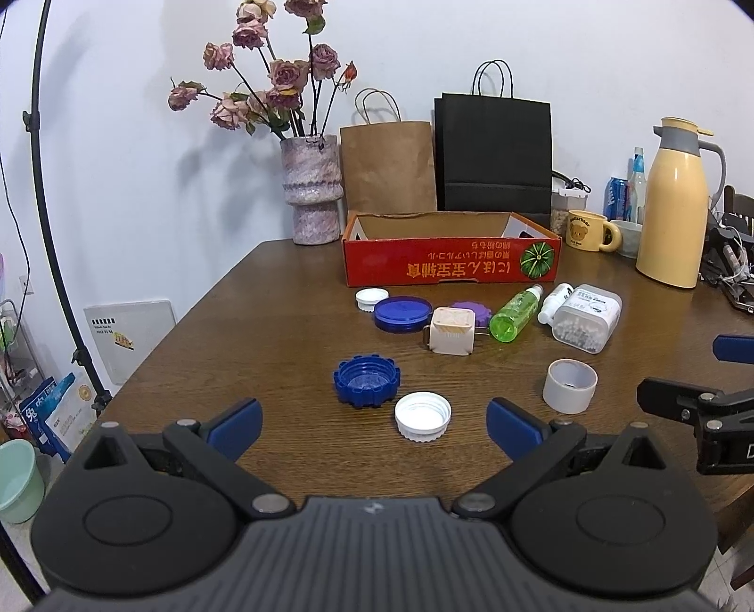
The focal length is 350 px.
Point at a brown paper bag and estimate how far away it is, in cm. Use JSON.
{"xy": [389, 160], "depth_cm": 72.6}
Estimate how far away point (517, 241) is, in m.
0.473
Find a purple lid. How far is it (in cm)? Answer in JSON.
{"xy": [483, 313], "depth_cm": 37.5}
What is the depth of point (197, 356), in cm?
35.9
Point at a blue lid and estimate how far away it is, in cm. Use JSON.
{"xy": [365, 381], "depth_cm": 28.9}
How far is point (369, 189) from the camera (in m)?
0.758
